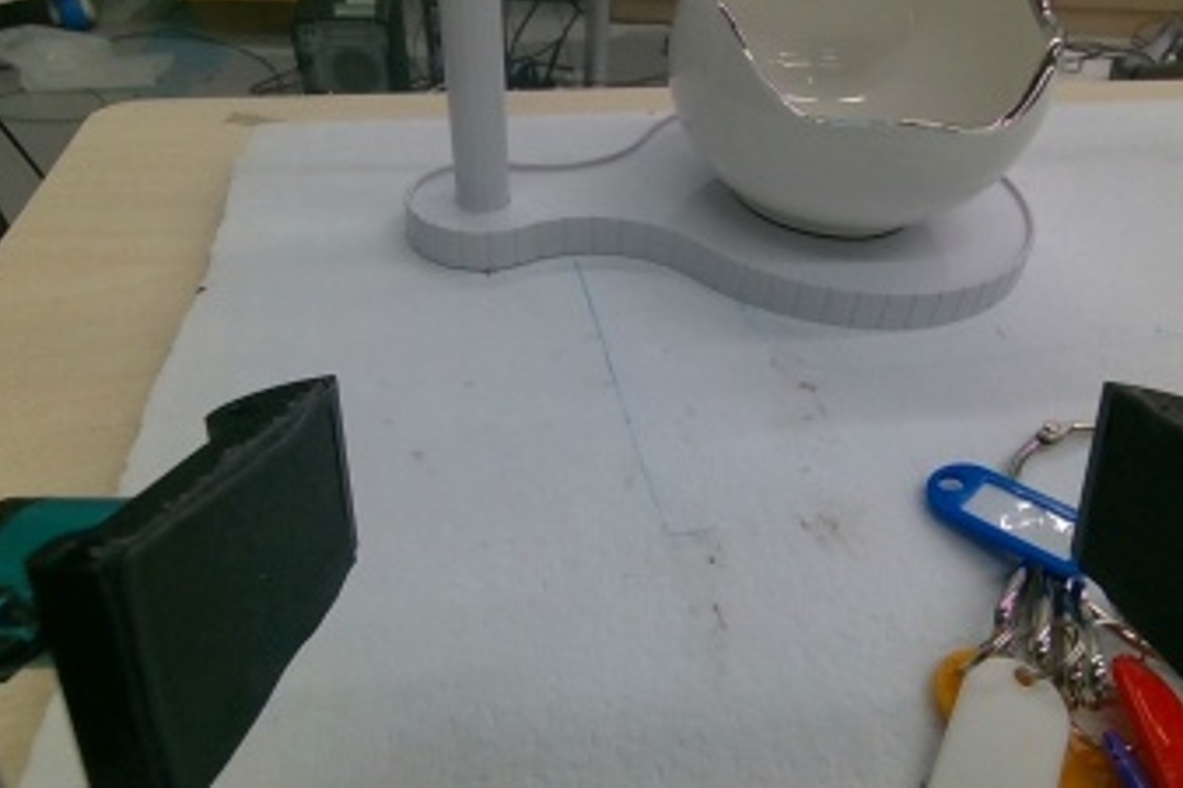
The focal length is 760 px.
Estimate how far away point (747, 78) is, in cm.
23.7
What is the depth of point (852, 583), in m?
0.190
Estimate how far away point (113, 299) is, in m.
0.281
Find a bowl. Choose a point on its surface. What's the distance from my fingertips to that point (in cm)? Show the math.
Where the fingertips would meet: at (702, 418), depth ≈ 11.4 cm
Bowl: at (866, 61), depth ≈ 31.6 cm
Forward = object depth - fingertip depth = 31.6 - 11.4 = 20.2 cm
Right of the fingertips ≈ 8.6 cm
Down from the fingertips ≈ -13.5 cm
Total distance = sqrt(forward^2 + right^2 + down^2) = sqrt(20.2^2 + 8.6^2 + (-13.5)^2) = 25.8 cm
